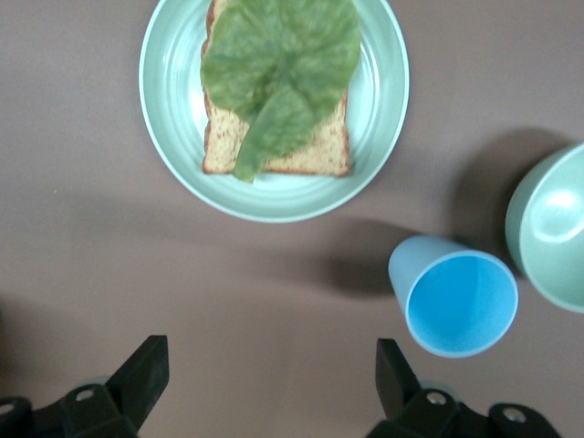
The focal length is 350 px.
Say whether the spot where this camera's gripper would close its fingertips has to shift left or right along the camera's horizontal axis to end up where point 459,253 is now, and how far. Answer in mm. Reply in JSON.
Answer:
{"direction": "right", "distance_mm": 120}

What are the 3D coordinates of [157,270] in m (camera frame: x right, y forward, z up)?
(-0.124, 0.318, -0.043)

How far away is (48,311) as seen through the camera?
326 mm

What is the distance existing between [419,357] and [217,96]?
0.972ft

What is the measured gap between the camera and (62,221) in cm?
30.6

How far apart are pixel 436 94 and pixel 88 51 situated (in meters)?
0.280

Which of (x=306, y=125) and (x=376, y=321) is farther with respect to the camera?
(x=376, y=321)

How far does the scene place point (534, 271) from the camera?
0.282 m

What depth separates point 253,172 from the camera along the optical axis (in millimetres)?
262

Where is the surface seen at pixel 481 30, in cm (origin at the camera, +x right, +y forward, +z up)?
(14.7, 27.6, 15.1)

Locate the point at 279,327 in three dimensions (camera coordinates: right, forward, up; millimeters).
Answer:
(-14, 332, -98)

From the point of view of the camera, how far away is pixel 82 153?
0.294 meters

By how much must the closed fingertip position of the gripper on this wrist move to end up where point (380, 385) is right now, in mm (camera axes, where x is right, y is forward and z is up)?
(45, -22, -3)

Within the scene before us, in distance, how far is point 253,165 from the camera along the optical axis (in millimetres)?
260

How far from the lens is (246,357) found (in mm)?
338

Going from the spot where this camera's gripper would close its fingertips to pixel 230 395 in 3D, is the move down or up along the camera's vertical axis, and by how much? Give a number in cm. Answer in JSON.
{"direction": "down", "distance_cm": 10.9}

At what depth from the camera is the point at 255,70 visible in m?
0.251

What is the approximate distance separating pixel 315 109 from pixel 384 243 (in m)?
0.134

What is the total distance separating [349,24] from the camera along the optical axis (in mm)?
242

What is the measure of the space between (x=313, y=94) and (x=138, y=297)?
0.236 metres

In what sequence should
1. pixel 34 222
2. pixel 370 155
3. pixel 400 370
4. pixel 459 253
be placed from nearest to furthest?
pixel 400 370
pixel 459 253
pixel 370 155
pixel 34 222

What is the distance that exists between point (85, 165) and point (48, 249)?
0.280 feet

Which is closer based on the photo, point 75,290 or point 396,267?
point 396,267

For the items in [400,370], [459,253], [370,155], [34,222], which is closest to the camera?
[400,370]

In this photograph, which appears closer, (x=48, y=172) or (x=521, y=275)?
(x=48, y=172)

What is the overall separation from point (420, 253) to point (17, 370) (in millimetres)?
388

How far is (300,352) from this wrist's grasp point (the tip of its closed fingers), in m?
0.185
